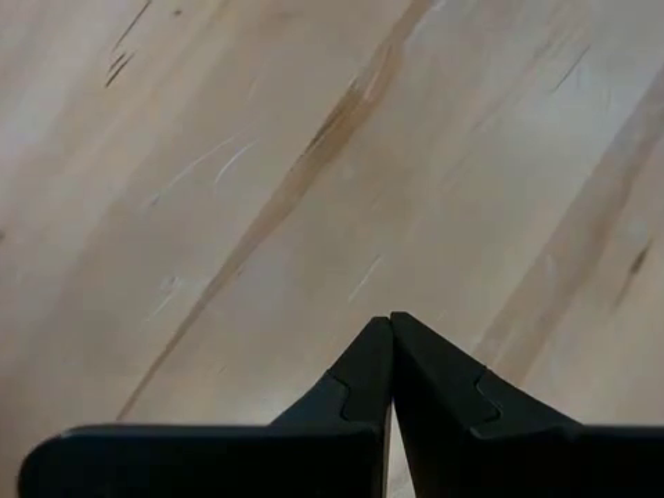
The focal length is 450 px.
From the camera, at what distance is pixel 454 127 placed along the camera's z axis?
157mm

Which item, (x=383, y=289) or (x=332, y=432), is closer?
(x=332, y=432)

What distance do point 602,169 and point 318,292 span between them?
0.11 m

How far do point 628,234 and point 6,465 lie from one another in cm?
23.1

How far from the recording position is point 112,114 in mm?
159

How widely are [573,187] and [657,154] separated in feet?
0.11

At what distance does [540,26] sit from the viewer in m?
0.16

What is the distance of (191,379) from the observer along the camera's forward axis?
0.510 feet

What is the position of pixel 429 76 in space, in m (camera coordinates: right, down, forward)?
(0.035, -0.061, 0.158)

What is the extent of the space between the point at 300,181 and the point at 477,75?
0.242ft

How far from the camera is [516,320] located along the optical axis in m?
0.15

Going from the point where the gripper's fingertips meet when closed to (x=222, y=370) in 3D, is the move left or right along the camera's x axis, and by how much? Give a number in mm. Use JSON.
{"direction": "left", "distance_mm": 53}

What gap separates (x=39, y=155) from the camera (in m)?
0.16

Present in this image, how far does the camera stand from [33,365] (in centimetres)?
15.6

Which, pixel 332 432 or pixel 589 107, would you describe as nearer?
pixel 332 432

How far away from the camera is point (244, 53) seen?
15.9 centimetres

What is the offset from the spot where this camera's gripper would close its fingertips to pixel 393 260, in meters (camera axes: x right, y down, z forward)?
(0.007, -0.016, 0.047)

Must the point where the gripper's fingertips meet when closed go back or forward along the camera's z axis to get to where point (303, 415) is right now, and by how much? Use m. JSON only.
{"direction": "back", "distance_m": 0.051}

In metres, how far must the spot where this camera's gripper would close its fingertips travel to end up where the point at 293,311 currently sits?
0.06

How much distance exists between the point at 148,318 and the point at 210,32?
0.336ft

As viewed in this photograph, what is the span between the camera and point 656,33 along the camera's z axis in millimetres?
157

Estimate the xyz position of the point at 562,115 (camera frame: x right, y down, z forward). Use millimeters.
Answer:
(83, -48, 157)

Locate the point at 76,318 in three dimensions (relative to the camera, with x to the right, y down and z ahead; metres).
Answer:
(-0.088, 0.024, 0.157)

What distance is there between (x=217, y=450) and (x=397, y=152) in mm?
136
